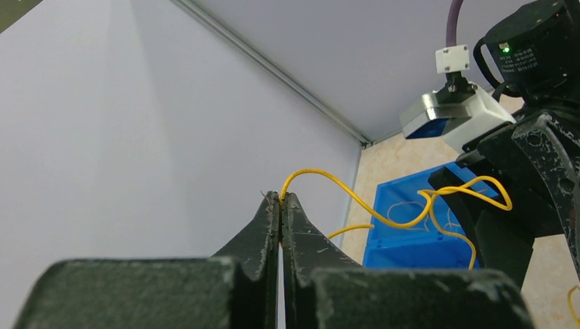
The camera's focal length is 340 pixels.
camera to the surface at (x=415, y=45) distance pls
850 mm
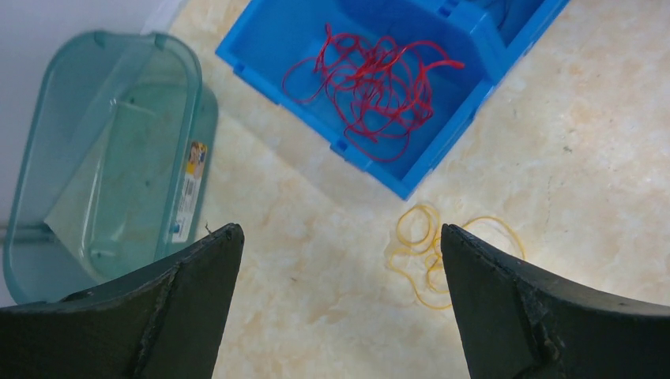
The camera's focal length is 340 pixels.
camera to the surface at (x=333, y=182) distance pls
414 mm
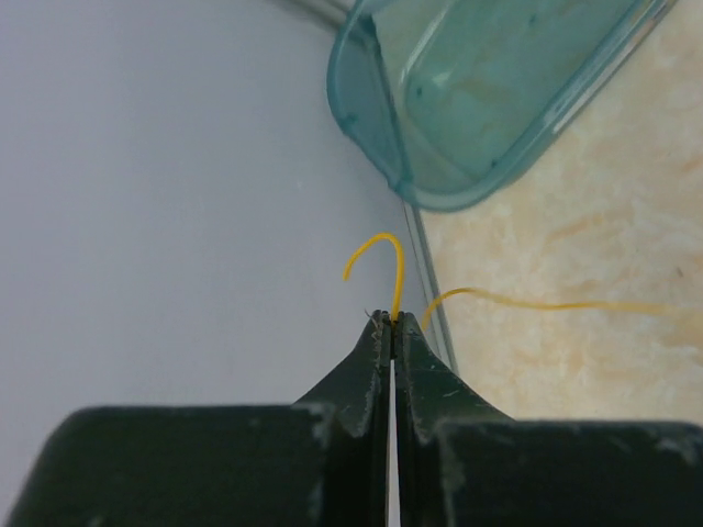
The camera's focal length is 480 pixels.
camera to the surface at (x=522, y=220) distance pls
423 mm
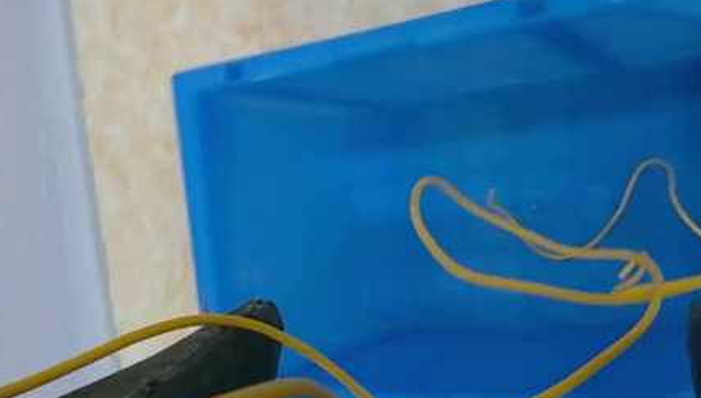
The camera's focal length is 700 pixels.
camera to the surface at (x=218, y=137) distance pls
335 mm
